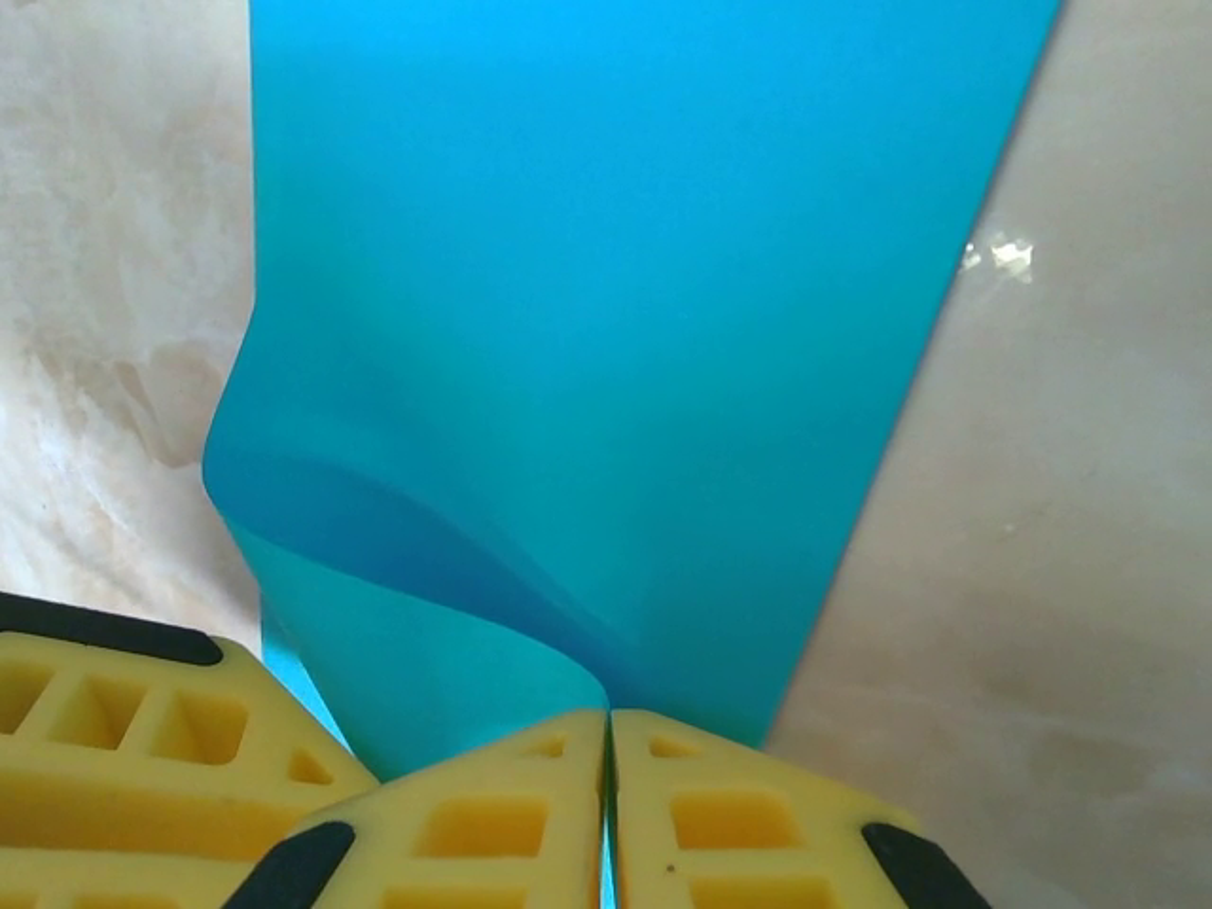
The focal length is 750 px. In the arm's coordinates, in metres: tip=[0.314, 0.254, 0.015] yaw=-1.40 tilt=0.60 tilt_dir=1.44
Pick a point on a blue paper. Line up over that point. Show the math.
Blue paper: pixel (608, 264)
Going straight down, the gripper lands at: (636, 719)
Offset right in the image ≈ -0.002 m
Offset up in the image ≈ 0.058 m
Image right, in the arm's axes = (cos(yaw), sin(yaw)) = (cos(-1.40), sin(-1.40)) = (0.170, -0.985)
Image up, in the arm's axes = (-sin(yaw), cos(yaw)) = (0.985, 0.170)
Move = offset right × image right + offset up × image up = -0.002 × (0.170, -0.985) + 0.058 × (0.985, 0.170) = (0.057, 0.012) m
Goal = tip + move = (0.314, 0.254) + (0.057, 0.012) = (0.371, 0.266) m
Length of the move = √(0.057² + 0.012²) = 0.058 m
Lined up already (within 0.02 m)? 0.058 ≥ 0.02, so no
